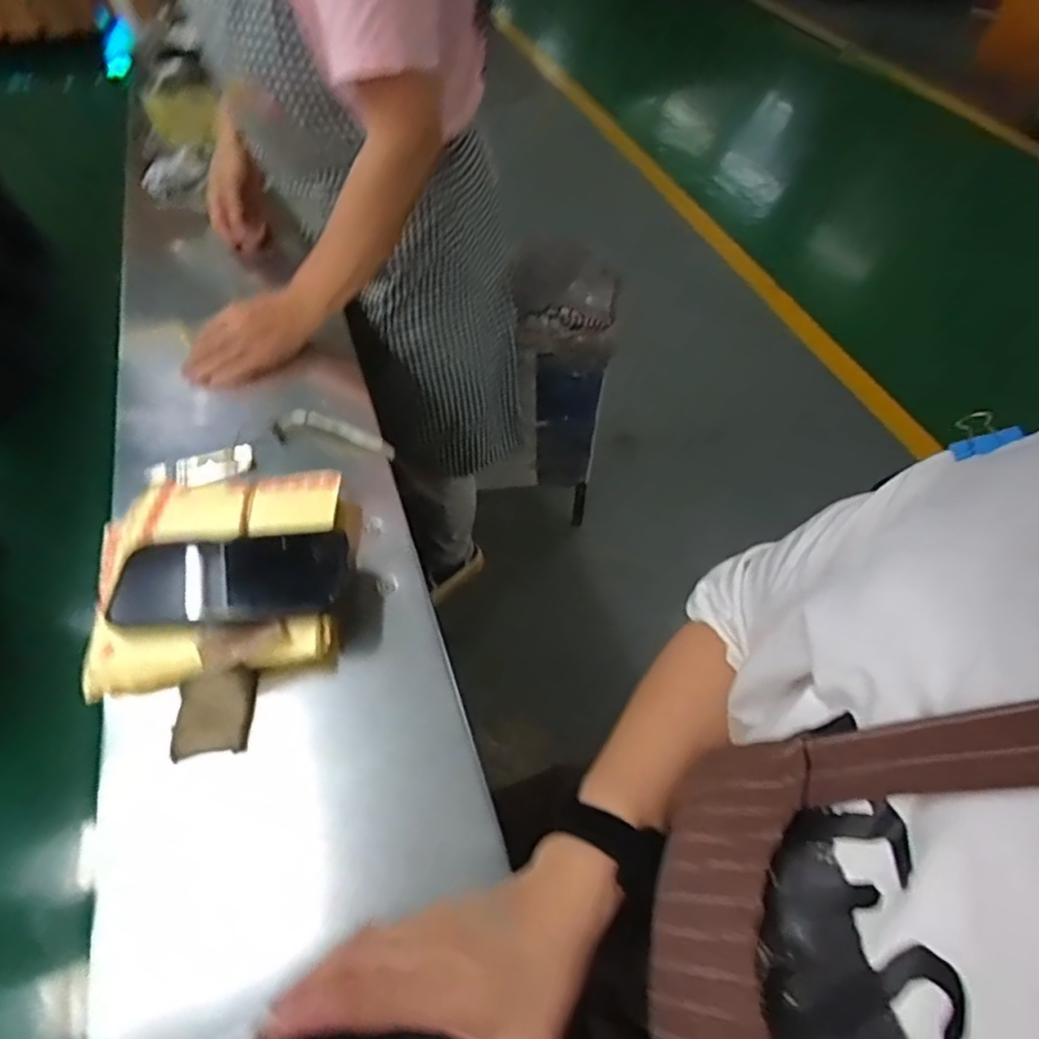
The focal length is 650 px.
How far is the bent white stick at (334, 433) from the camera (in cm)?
62.1
